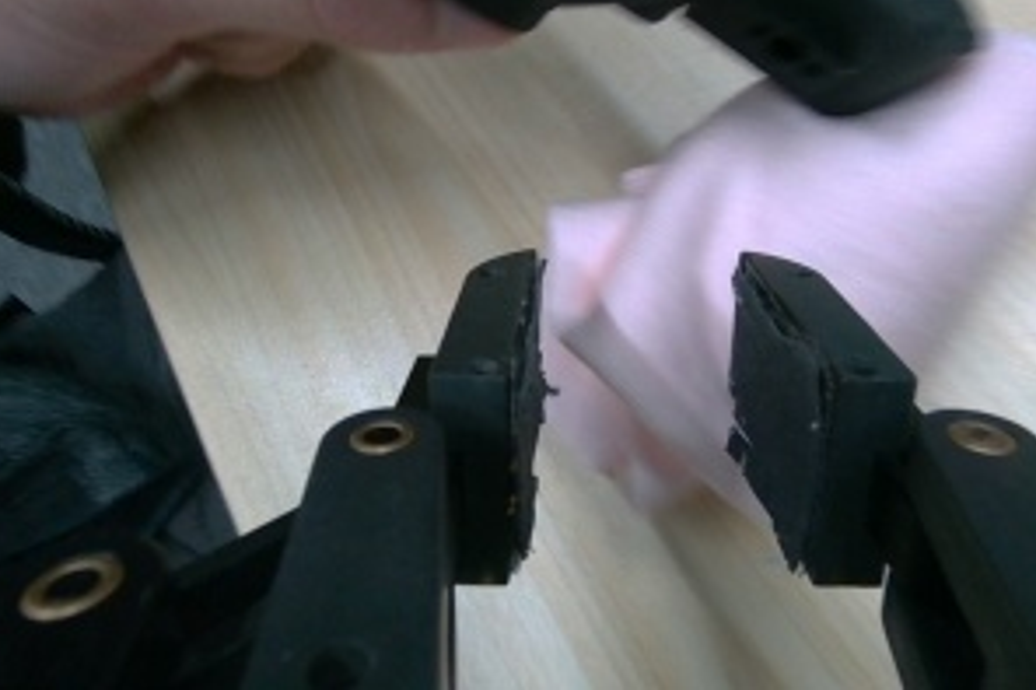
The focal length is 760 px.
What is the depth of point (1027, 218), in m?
0.135
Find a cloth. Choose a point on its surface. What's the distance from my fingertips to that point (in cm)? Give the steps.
Where the fingertips would meet: pixel (633, 313), depth ~ 11.2 cm
Cloth: pixel (813, 225), depth ~ 9.6 cm
Forward = object depth - fingertip depth = 9.6 - 11.2 = -1.6 cm
Right of the fingertips ~ 2.1 cm
Down from the fingertips ~ -1.2 cm
Distance = sqrt(forward**2 + right**2 + down**2) = sqrt((-1.6)**2 + 2.1**2 + (-1.2)**2) = 2.9 cm
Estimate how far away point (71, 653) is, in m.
0.049
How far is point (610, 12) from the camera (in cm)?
17.1
